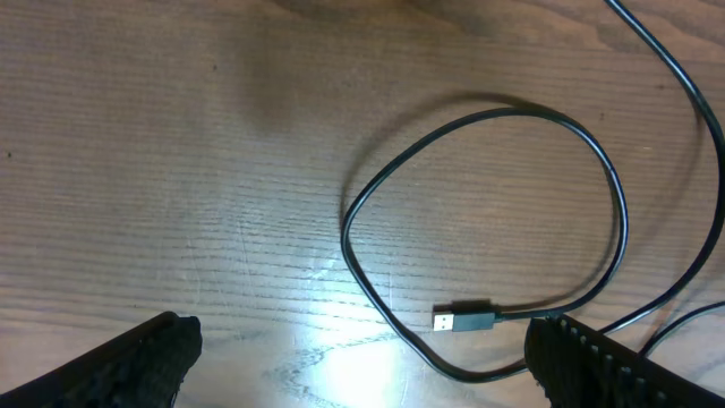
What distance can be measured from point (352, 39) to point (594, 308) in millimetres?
237

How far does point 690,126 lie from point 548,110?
0.10 meters

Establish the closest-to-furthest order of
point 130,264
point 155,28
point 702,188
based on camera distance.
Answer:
point 155,28, point 130,264, point 702,188

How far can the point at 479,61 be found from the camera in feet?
0.66

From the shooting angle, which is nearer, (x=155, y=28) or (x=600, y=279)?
(x=155, y=28)

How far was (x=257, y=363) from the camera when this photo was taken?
235 mm

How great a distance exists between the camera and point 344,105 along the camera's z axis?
199mm

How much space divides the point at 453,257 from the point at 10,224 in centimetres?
24.9

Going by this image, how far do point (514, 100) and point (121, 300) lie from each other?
0.26 metres

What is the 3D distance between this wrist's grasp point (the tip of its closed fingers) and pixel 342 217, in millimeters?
123

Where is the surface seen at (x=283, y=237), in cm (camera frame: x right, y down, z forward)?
(-4.8, 1.9, 21.4)

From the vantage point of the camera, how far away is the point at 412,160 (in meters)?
0.21

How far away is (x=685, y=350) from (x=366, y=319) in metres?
0.24

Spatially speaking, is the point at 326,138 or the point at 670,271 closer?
the point at 326,138

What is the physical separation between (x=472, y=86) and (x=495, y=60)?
0.060 ft

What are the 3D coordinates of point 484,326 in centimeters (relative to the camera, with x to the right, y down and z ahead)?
(7.8, 8.1, 24.2)

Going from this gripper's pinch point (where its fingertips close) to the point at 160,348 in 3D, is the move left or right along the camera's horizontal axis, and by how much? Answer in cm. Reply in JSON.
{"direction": "left", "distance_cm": 4.7}

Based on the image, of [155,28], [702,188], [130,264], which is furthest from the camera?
[702,188]

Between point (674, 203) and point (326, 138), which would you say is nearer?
point (326, 138)

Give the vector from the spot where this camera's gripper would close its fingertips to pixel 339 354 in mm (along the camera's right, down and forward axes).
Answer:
(-16, 64, 145)

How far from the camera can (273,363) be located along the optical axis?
0.775 feet

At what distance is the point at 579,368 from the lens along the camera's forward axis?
8.0 centimetres

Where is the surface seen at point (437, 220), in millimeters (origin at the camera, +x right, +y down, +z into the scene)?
(43, 9, 222)

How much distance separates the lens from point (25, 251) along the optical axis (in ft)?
0.66

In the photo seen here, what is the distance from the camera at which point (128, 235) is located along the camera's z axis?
0.669ft

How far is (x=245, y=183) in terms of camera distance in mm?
204

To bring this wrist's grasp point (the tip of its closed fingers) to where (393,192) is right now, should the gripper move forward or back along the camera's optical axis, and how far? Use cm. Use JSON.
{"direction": "forward", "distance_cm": 11.9}
